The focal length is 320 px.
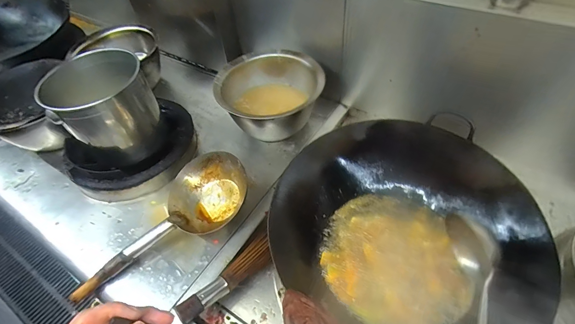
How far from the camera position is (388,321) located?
567 mm

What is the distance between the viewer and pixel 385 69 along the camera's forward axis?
113.4 centimetres

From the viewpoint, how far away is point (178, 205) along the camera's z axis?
0.763 m

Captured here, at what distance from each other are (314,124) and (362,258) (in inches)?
17.84

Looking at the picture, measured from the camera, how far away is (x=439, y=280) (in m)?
0.608

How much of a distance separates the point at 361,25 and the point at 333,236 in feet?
2.528

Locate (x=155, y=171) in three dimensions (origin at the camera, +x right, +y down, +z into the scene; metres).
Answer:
(-0.341, 0.024, 0.816)

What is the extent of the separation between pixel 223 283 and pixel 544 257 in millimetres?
560

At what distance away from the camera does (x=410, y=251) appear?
2.136 feet

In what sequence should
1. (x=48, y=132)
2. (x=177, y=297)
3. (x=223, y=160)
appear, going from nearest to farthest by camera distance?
(x=177, y=297)
(x=223, y=160)
(x=48, y=132)

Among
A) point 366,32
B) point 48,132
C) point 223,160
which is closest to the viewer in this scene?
point 223,160

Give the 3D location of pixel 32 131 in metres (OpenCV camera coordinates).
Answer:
(-0.706, -0.084, 0.875)

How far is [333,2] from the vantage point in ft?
3.167

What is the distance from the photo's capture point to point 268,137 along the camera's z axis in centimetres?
88.8

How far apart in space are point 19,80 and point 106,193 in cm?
45.2

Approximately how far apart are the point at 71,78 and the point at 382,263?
0.889 meters

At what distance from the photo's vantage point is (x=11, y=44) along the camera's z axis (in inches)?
53.65

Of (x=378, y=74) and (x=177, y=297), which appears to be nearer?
(x=177, y=297)

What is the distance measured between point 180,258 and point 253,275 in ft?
0.549

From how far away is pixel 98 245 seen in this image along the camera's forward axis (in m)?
0.741

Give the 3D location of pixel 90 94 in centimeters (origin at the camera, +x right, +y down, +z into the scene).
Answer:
(-54.5, -18.8, 87.5)

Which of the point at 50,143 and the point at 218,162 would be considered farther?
the point at 50,143

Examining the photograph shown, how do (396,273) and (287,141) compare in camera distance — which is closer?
(396,273)
